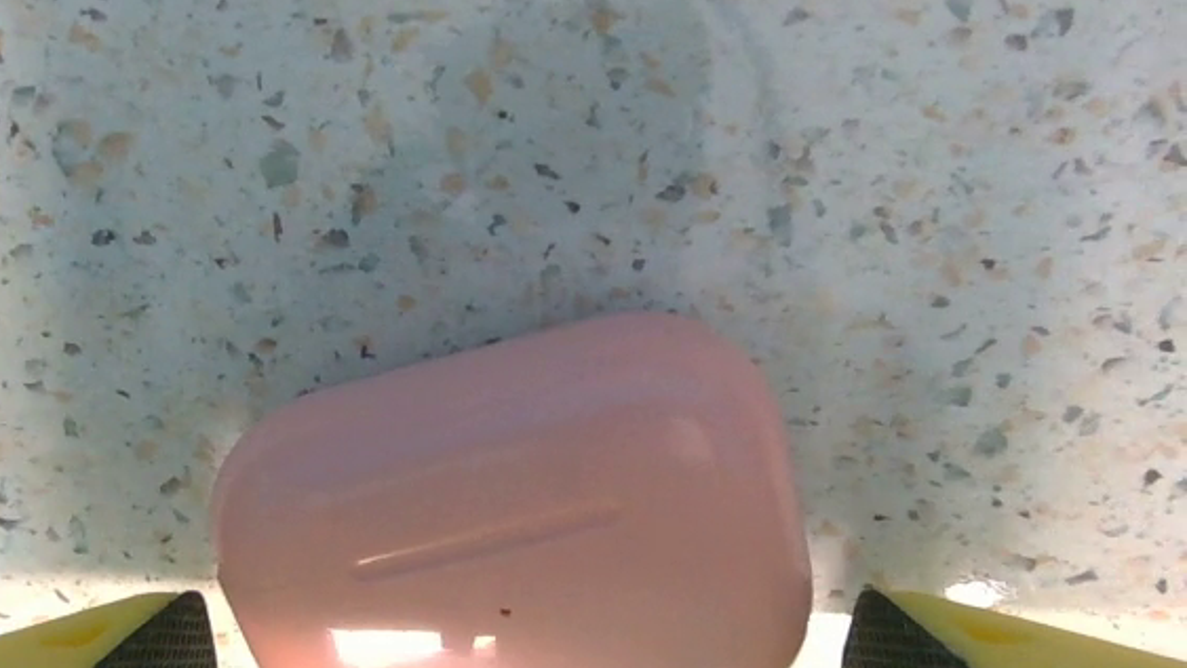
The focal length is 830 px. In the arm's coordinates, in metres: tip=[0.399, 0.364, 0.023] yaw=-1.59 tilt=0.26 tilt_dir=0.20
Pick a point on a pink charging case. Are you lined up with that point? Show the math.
Pink charging case: pixel (528, 546)
Where the gripper would land: (527, 635)
Error right in the picture ≈ 0.000 m
Error up in the picture ≈ 0.015 m
Picture right, in the arm's axes = (cos(yaw), sin(yaw)) = (cos(-1.59), sin(-1.59)) = (-0.019, -1.000)
Picture up, in the arm's axes = (-sin(yaw), cos(yaw)) = (1.000, -0.019)
Move = error right × picture right + error up × picture up = 0.000 × (-0.019, -1.000) + 0.015 × (1.000, -0.019) = (0.015, 0.000) m
Target = tip + move = (0.399, 0.364) + (0.015, 0.000) = (0.414, 0.364) m
Distance to move = √(0.015² + 0.000²) = 0.015 m
Lined up (within 0.02 m)? 0.015 < 0.02, so yes
